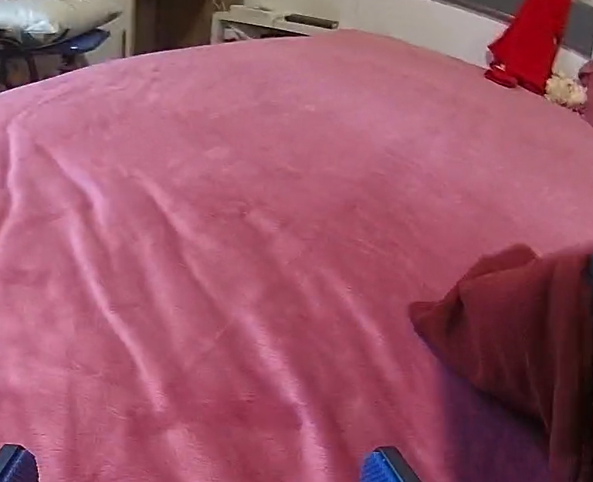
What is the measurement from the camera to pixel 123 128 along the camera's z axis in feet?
1.380

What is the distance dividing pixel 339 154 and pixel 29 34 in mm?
911

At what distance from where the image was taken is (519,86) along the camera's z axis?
1.426 metres

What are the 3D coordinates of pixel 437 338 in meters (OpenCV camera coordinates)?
(0.075, 0.048, 0.237)

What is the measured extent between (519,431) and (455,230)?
184 mm

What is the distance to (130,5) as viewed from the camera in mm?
1678

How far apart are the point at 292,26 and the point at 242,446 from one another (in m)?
1.861

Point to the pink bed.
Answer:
(198, 261)

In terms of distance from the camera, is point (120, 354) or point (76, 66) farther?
point (76, 66)

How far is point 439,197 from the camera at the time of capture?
404 mm

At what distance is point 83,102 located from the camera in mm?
485

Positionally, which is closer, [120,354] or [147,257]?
[120,354]

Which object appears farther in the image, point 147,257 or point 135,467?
point 147,257

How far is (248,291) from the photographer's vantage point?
248 millimetres

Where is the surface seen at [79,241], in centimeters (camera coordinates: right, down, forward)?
(-12.8, -0.2, 26.2)

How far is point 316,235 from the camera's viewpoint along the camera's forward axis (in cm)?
30.9

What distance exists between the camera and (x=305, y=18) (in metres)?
1.844
